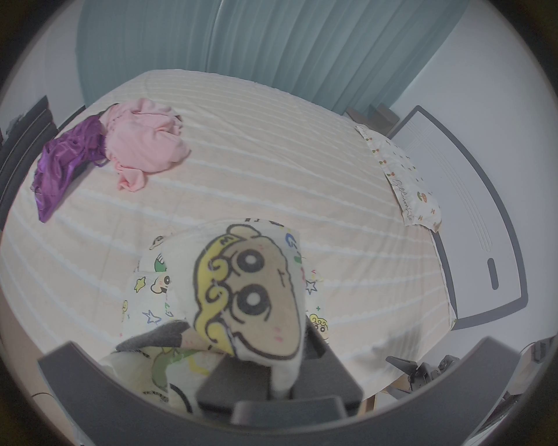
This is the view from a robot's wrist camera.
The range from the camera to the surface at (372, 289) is 12.5 in.
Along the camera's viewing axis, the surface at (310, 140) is 21.3 in out.
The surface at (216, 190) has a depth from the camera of 11.9 in.
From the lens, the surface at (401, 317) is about 12.1 in away.
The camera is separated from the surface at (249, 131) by 17.3 in.
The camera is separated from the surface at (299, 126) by 22.8 in.
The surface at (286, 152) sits 17.6 in from the camera.
